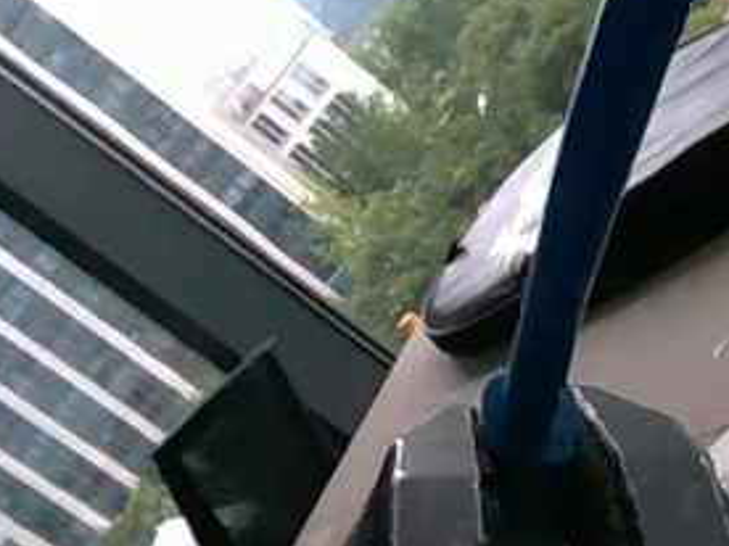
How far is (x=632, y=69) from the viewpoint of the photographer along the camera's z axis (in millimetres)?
69

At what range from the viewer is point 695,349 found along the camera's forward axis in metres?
0.430

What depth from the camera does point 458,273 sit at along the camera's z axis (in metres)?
0.730

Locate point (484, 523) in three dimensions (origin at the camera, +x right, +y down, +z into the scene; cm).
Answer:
(0.9, 1.8, 7.2)

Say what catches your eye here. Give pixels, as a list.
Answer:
- blue cable (651, 30)

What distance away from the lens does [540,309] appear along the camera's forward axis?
82 millimetres

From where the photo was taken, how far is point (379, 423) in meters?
0.747

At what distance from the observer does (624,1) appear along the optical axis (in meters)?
0.068

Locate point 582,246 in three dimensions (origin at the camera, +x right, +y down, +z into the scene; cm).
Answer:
(1.6, -0.2, 7.7)

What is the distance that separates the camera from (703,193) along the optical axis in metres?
0.494

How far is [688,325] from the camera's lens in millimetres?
451
